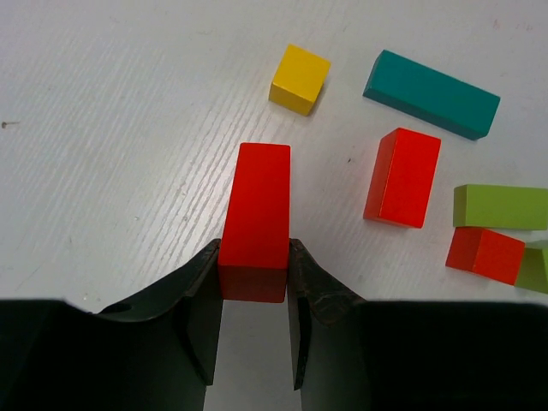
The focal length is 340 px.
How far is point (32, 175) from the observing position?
0.624 ft

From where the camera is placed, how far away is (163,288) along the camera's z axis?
0.291 feet

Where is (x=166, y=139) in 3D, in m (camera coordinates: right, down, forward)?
(-0.059, -0.040, 0.195)

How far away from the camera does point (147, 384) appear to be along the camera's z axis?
65 mm

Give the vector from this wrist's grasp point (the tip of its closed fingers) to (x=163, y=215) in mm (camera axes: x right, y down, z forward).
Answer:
(-55, -13, 44)

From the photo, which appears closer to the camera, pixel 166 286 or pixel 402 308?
pixel 402 308

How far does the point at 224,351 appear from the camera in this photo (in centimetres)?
19.2

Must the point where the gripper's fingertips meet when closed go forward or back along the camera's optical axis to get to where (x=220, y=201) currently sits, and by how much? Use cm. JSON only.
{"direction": "forward", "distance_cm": 4.6}

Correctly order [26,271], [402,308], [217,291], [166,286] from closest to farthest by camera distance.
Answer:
1. [402,308]
2. [166,286]
3. [217,291]
4. [26,271]

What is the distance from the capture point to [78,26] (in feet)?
0.640

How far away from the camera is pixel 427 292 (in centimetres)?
19.9

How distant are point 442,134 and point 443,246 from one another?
68 mm

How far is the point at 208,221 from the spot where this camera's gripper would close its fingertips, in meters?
0.054

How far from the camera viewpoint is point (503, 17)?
0.688ft

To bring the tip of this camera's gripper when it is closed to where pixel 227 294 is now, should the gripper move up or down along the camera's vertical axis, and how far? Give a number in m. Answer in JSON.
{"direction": "down", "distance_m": 0.018}

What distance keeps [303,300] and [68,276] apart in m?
0.158

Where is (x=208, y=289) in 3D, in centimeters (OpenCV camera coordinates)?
(-2.0, 2.8, 11.4)

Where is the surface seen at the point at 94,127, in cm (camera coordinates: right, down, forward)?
(-10.0, -4.7, 19.3)

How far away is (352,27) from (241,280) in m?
0.170

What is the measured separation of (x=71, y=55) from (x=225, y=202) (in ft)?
0.409

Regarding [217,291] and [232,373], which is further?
[232,373]

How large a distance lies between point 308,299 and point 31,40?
0.722 ft

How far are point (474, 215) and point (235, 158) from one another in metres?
0.141

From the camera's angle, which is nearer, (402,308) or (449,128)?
(402,308)

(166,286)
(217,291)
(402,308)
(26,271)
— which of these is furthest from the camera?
(26,271)

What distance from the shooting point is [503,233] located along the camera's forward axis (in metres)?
0.203

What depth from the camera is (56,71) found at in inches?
7.61
